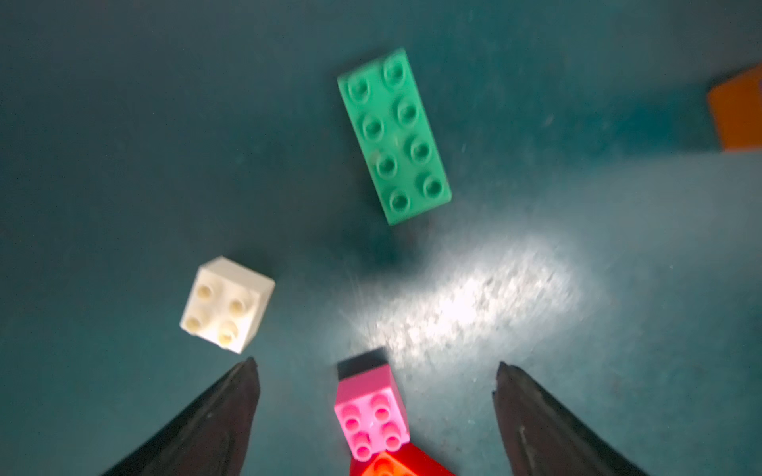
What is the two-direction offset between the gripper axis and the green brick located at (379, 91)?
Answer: Right 0.001 m, up 0.087 m.
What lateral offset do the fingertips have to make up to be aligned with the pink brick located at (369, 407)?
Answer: Left 0.005 m.
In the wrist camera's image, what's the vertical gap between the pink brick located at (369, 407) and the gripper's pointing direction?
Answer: Down 0.049 m.
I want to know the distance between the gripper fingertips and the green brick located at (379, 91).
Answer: 0.109 m.
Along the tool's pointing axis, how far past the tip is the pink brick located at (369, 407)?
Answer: 0.021 m.
